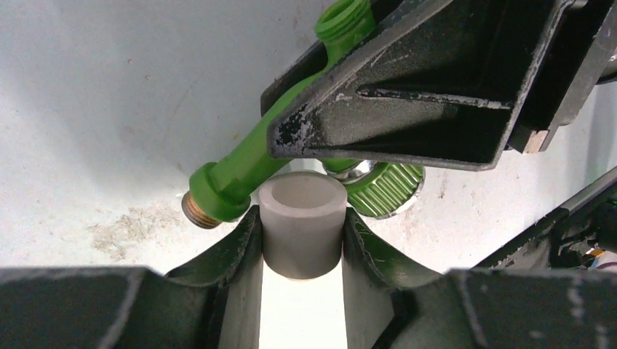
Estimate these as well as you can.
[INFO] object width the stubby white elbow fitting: 29 mm.
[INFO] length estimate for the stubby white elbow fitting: 43 mm.
